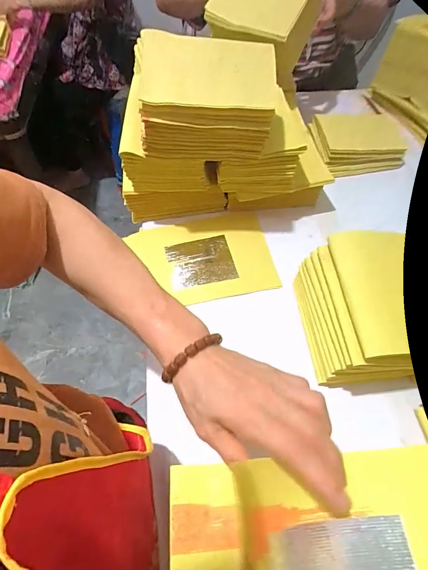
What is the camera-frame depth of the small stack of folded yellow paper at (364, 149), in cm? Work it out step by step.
Edges: (316, 146), (407, 142)
Actual size across the view ~ 18.2 cm
Size in the image = sqrt((407 - 316)**2 + (146 - 142)**2) = 91 px
Focal length ~ 330 px
Distance = focal length * actual size / size in the image = 330 * 18.2 / 91 = 66.0 cm
